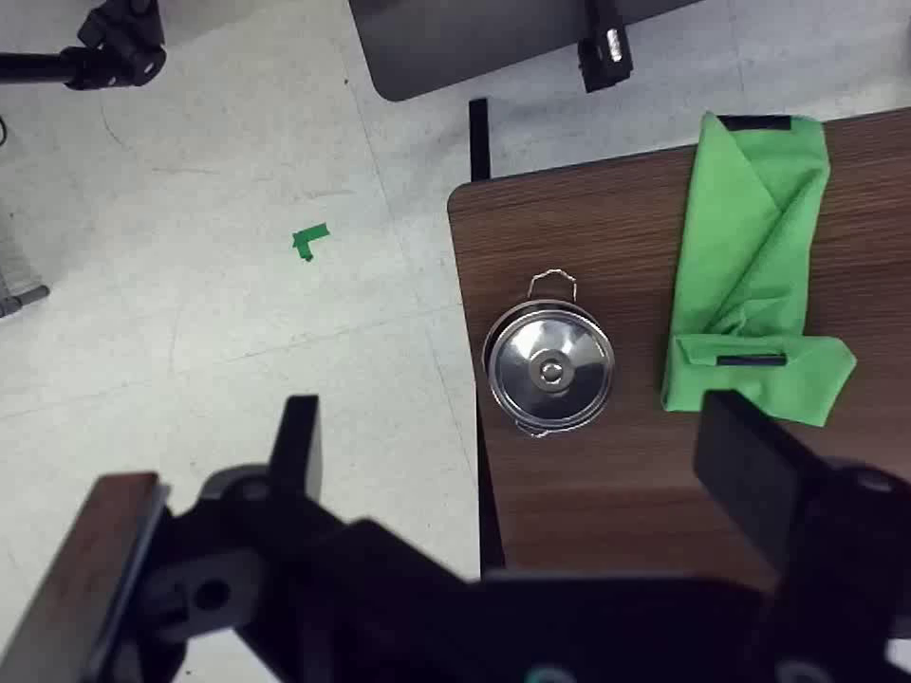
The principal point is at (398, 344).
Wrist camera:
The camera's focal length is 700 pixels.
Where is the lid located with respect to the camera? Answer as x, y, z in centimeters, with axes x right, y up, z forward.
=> (12.9, -2.3, 57.1)
